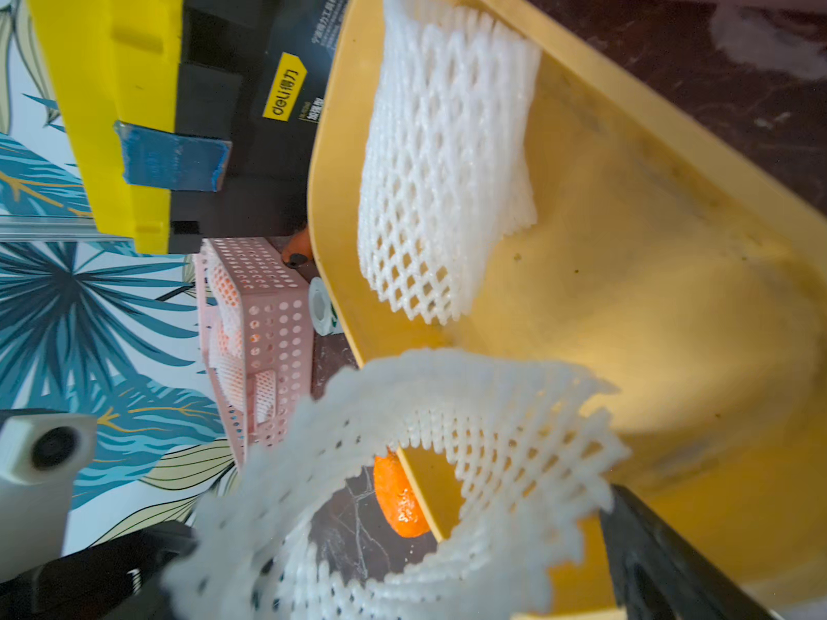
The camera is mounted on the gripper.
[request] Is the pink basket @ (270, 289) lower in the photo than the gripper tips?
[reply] no
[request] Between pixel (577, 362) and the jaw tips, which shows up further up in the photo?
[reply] pixel (577, 362)
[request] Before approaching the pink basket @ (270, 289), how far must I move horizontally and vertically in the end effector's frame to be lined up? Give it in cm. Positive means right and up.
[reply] (-18.0, -6.4)
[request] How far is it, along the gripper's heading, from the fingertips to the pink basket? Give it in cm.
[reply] 27.6
